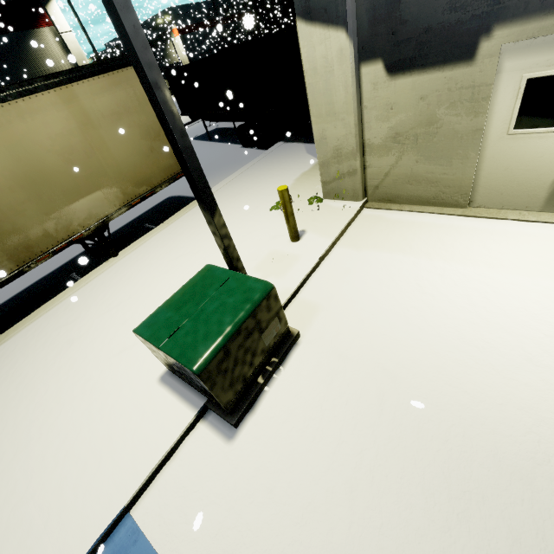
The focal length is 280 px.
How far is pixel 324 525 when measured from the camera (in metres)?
2.50

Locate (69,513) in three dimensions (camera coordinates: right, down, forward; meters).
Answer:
(-2.22, 2.54, 2.97)

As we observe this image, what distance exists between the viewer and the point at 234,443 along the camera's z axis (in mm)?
3213

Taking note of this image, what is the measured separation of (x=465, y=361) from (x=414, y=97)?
4242mm

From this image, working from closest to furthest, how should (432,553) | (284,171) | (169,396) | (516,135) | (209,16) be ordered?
(432,553) < (169,396) < (516,135) < (284,171) < (209,16)

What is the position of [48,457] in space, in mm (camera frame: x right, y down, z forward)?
(-2895, 2291, 3516)

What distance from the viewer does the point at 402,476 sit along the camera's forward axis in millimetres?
2619

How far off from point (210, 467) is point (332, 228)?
451 centimetres

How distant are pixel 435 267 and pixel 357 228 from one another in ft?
5.87

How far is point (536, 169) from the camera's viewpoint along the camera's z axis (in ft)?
14.5

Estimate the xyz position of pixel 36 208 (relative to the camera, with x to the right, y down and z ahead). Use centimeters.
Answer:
(-489, -140, 564)

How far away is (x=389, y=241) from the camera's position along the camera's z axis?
5230 mm

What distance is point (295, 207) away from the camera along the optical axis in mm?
6863

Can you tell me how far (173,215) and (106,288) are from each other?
307 centimetres

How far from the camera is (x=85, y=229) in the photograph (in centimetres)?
639

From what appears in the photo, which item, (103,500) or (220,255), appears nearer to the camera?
(103,500)

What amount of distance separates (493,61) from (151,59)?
4.51 m

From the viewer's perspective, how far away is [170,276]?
5.93 meters

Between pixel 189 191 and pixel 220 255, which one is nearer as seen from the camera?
pixel 220 255

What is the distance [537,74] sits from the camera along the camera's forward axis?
3.76 m

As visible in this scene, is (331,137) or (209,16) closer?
(331,137)

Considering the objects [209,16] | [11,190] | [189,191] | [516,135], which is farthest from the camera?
[209,16]

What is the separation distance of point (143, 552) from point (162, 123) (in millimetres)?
4383
